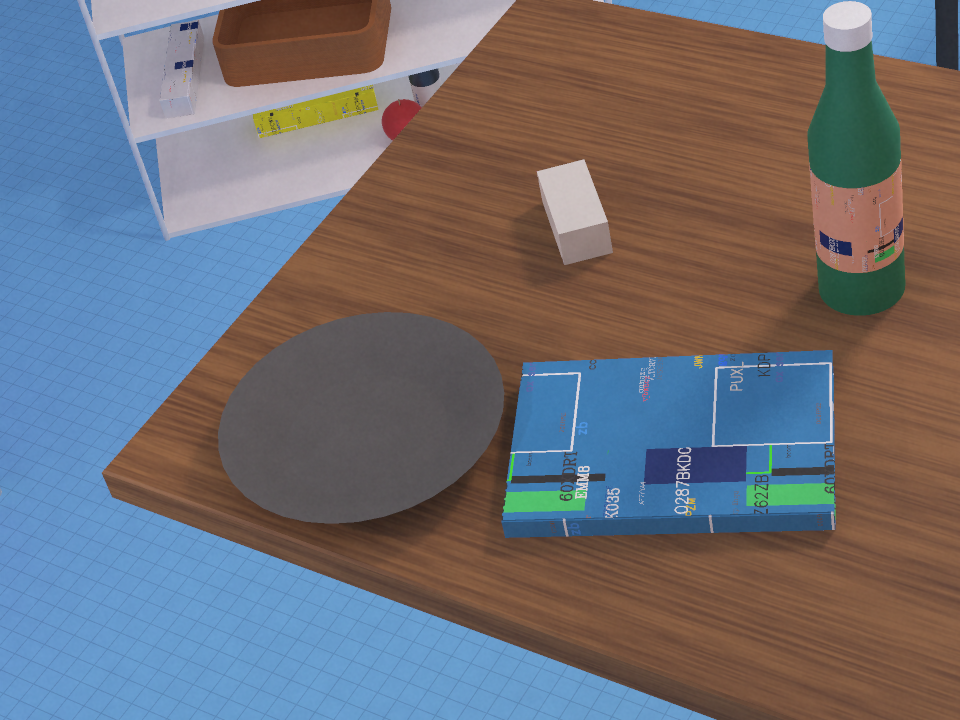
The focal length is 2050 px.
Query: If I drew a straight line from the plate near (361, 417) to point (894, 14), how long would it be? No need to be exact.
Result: 1.9 m.
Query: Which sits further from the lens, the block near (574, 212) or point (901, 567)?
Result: The block near (574, 212).
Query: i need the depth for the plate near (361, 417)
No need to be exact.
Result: 1.4 m.
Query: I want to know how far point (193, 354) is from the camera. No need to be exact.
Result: 2.8 m.
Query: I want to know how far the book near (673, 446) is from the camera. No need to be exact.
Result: 1.3 m.
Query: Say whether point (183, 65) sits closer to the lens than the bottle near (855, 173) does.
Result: No.
